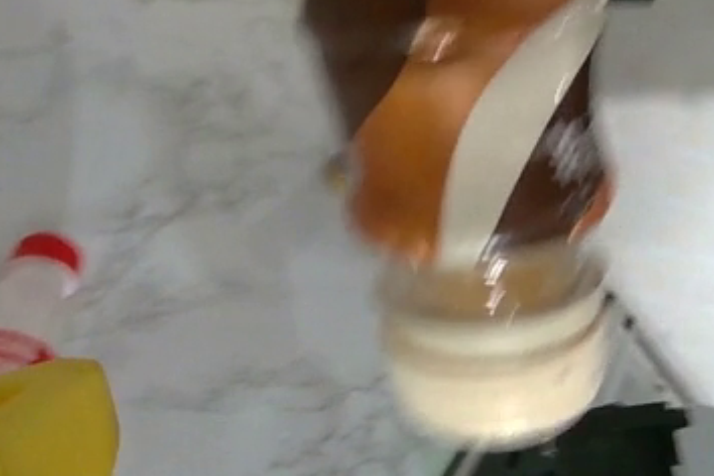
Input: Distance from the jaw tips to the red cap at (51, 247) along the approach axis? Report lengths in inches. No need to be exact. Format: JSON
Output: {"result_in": 9}
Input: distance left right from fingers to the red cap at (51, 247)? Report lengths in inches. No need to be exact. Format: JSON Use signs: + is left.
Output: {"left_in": 7}
